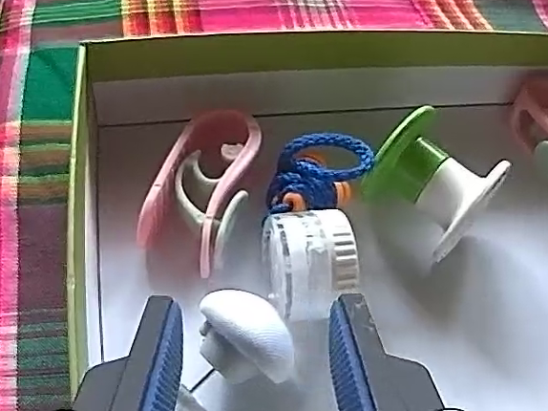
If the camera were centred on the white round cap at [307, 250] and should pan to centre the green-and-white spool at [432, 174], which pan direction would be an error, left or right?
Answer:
Left
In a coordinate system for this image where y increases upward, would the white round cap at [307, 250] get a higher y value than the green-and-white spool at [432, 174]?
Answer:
No
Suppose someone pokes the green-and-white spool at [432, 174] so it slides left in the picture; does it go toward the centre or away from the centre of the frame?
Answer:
Toward the centre
